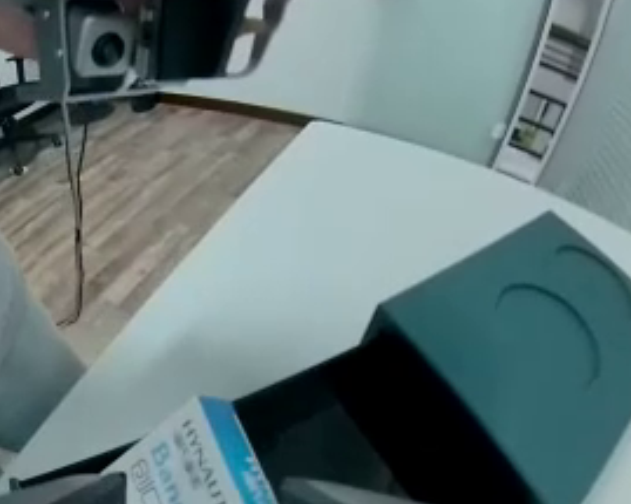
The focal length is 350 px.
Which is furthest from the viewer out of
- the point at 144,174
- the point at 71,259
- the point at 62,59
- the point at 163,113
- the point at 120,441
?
the point at 163,113

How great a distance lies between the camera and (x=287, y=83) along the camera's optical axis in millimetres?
2309

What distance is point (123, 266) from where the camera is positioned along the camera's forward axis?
134.5 centimetres

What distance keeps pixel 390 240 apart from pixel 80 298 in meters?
1.291

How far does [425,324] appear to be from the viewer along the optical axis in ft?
0.681

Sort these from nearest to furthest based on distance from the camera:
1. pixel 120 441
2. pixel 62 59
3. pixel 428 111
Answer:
1. pixel 62 59
2. pixel 120 441
3. pixel 428 111

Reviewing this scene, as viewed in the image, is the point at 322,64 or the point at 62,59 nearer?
the point at 62,59

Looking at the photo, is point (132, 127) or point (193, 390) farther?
point (132, 127)

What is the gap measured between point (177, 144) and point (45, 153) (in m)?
0.979

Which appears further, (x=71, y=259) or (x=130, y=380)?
(x=71, y=259)

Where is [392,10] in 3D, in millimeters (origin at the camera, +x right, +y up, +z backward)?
(480, 1310, -1851)

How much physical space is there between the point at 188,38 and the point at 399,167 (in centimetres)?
39.1

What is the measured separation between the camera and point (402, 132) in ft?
7.467

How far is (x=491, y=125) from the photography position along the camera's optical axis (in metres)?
2.061

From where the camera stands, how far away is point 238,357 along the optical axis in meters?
0.249

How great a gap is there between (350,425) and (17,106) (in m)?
2.685

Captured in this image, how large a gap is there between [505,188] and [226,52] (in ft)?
1.574

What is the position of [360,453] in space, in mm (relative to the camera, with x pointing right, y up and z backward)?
(36, -132, -220)

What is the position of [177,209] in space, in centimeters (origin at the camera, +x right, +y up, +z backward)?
(-67.5, 22.6, -167.2)

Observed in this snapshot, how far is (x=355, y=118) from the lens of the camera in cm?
231.7

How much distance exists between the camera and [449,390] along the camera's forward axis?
0.605 ft

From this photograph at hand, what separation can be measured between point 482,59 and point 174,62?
7.162 ft

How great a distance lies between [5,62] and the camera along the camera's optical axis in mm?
1897
